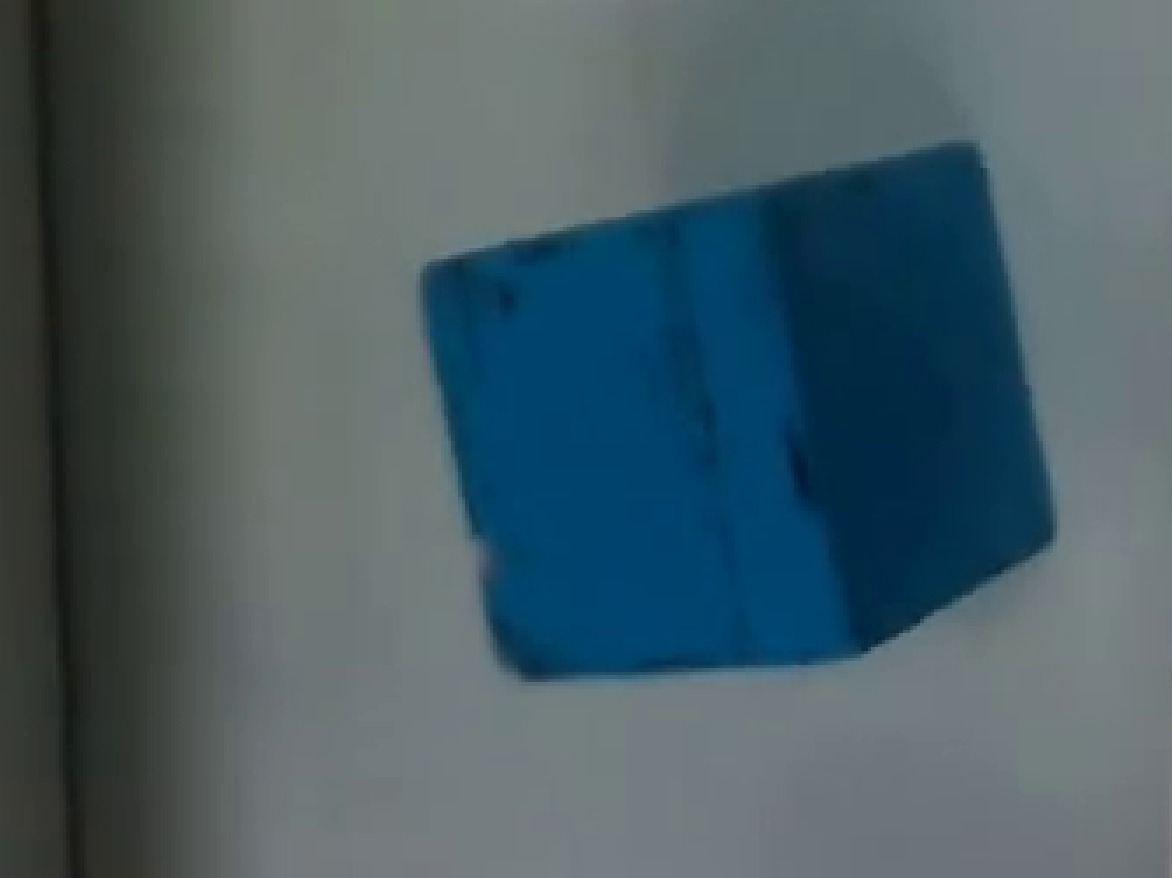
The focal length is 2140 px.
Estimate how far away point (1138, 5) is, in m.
0.25
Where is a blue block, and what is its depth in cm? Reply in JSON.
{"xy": [746, 445], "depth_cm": 23.1}
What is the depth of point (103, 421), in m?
0.37
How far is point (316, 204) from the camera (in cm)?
33.2
